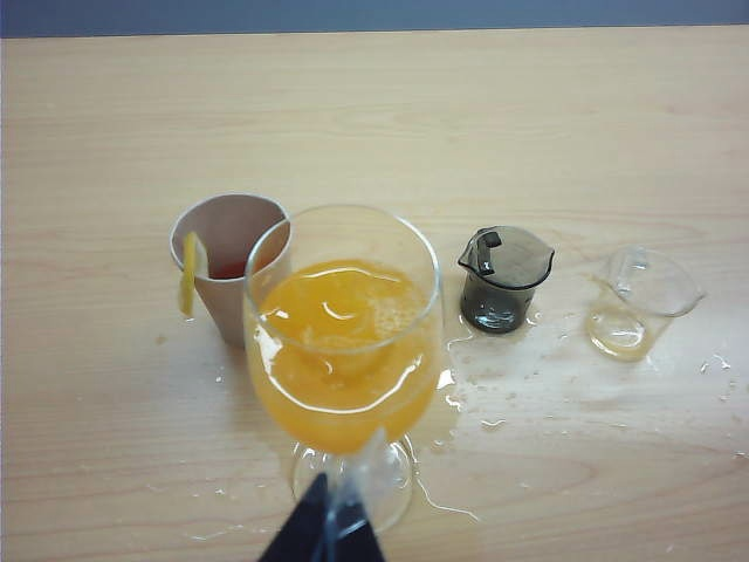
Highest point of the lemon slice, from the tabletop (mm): 107
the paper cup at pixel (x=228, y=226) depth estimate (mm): 364
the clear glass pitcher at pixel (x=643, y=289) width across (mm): 64
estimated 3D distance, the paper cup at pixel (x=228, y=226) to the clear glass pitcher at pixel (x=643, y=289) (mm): 323
